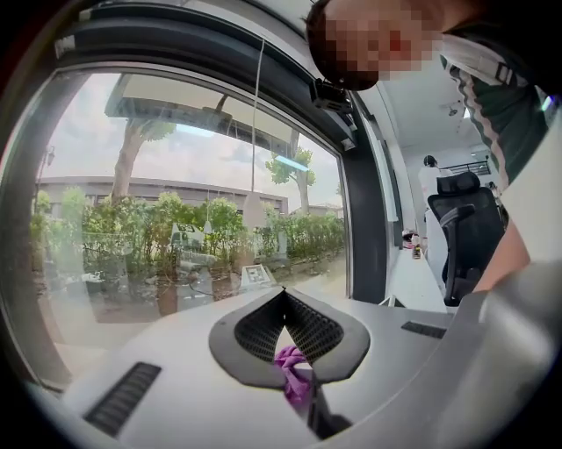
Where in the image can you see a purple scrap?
[294, 373]

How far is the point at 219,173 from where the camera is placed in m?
0.203

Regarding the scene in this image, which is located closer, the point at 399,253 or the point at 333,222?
the point at 333,222

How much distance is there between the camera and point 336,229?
1.357 ft

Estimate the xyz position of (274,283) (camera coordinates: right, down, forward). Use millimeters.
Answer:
(-16, 124, 260)

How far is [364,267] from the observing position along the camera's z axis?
403 millimetres

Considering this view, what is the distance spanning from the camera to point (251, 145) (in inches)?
9.48

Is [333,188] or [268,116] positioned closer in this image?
[268,116]

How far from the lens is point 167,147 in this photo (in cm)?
14.7

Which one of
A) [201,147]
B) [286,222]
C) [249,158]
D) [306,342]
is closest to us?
[306,342]

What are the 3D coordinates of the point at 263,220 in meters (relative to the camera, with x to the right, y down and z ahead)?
(-0.035, -0.006, 0.254)

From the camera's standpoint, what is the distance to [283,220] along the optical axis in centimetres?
28.4

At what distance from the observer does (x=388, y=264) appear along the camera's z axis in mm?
348

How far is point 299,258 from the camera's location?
30.5cm

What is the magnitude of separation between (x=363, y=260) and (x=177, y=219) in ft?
1.689

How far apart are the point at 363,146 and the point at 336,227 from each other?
31.5 cm

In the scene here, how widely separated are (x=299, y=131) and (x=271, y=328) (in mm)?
427

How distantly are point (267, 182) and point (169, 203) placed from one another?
0.586ft
